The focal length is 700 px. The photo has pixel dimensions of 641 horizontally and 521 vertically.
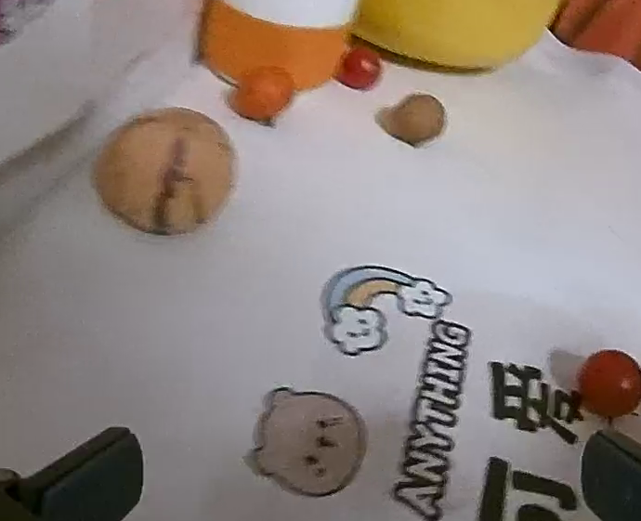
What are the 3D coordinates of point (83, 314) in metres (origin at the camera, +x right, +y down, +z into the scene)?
(-0.079, 0.018, 0.220)

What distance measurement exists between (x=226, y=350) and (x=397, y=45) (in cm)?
27.1

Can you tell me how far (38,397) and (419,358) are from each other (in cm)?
13.0

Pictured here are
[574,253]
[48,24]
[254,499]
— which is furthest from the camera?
[574,253]

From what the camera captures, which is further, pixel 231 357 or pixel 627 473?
pixel 231 357

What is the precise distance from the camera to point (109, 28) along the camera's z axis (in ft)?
0.816

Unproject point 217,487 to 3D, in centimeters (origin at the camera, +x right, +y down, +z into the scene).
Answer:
(-2.9, 6.3, 18.4)

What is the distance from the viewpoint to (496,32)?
41.2 centimetres

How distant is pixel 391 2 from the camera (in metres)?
0.395

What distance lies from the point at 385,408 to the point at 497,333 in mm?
66

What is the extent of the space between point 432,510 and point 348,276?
0.338 ft

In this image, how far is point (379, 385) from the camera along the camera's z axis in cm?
22.7

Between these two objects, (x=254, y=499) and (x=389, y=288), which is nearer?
(x=254, y=499)

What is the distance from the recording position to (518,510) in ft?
0.651

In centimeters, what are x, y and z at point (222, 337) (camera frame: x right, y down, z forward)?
(-3.3, 2.6, 22.8)

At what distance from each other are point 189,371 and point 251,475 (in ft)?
0.137

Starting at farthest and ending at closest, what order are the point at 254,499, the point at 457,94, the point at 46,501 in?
the point at 457,94, the point at 254,499, the point at 46,501

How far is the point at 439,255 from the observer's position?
291 mm

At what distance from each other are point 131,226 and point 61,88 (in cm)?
6.0

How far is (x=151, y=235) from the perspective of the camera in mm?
258

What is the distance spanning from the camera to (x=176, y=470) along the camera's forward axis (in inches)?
7.29

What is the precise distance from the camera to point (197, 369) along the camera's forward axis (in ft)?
0.705

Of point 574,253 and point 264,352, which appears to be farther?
point 574,253
